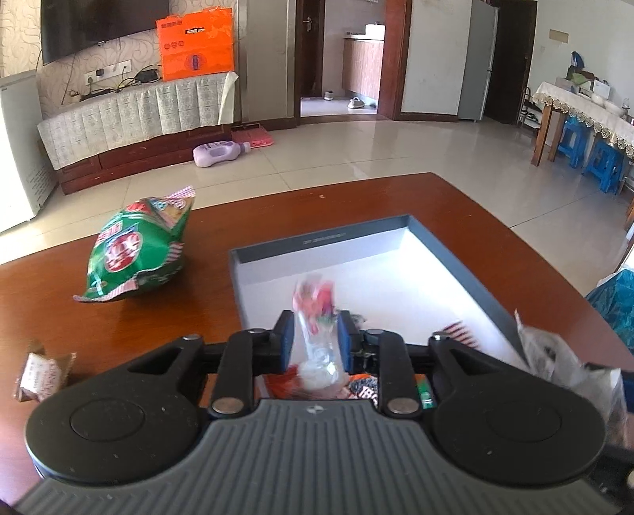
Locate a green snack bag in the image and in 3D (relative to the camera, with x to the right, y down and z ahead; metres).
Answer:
(139, 248), at (-0.135, 0.001, 0.196)

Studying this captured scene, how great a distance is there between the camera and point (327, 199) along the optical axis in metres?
0.371

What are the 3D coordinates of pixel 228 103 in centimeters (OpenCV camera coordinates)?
(-48.6, -79.2, 143.6)

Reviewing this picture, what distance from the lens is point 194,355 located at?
0.080 m

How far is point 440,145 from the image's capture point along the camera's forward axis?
197.2cm

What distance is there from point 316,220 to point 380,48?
288.2 centimetres

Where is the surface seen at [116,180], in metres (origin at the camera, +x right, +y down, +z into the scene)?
(-1.175, -0.392, 1.416)

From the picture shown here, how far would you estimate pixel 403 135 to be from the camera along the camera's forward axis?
209.6 cm

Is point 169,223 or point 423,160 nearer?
point 169,223

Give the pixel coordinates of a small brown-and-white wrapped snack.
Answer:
[40, 372]

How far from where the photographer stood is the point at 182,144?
1499mm

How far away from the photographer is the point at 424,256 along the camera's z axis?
26.5 centimetres

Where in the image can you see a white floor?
(396, 273)

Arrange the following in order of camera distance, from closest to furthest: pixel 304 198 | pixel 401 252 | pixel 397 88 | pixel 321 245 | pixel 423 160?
pixel 321 245 → pixel 401 252 → pixel 304 198 → pixel 423 160 → pixel 397 88

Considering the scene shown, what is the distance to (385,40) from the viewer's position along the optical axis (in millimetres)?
2093

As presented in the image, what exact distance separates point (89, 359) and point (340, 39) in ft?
12.136

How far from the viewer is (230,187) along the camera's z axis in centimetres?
132.3

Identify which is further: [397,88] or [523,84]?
[523,84]

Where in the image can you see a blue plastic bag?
(614, 301)

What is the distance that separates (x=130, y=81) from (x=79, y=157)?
60.4 cm

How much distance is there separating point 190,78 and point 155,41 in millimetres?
562
